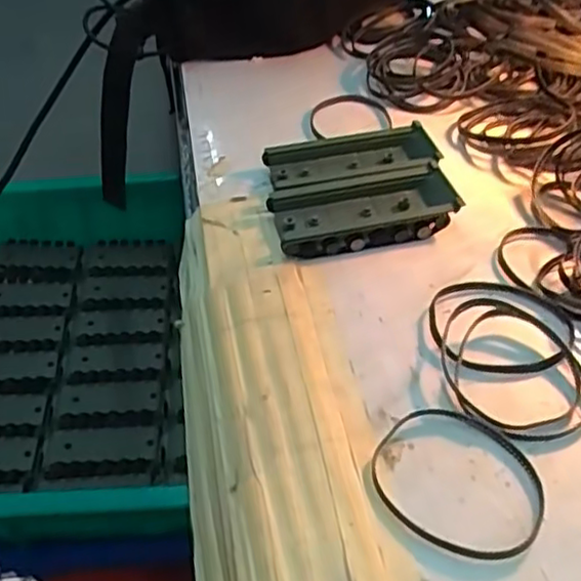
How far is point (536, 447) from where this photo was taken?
0.29 metres

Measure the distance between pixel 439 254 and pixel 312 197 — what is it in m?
0.08

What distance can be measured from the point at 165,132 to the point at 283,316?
766 millimetres

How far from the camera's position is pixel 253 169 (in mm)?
432

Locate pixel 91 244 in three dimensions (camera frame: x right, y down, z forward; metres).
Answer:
(-0.210, -0.049, 0.711)

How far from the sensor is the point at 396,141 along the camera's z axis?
16.95 inches

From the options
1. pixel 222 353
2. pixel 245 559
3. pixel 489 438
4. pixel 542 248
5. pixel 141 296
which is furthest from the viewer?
pixel 141 296

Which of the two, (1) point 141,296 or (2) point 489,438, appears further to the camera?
(1) point 141,296

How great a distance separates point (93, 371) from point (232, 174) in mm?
258

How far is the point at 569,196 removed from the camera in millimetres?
392

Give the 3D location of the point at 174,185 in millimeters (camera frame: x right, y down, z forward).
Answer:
(-116, -104, 674)

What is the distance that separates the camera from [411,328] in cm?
33.8

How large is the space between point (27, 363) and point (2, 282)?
0.371ft

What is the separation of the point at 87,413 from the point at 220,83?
0.950 ft

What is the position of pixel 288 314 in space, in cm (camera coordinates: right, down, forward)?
(-0.1, 1.1, 33.4)

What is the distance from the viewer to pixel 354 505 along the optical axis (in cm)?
26.9

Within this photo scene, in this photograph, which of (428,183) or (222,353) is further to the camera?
(428,183)

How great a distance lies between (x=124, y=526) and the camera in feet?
1.50

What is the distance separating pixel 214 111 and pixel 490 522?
0.33 metres

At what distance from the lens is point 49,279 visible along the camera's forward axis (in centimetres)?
67.4

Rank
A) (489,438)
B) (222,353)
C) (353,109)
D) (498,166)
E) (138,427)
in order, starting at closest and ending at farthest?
1. (489,438)
2. (222,353)
3. (498,166)
4. (353,109)
5. (138,427)

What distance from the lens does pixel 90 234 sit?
27.76 inches

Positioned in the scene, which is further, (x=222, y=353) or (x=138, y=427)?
(x=138, y=427)
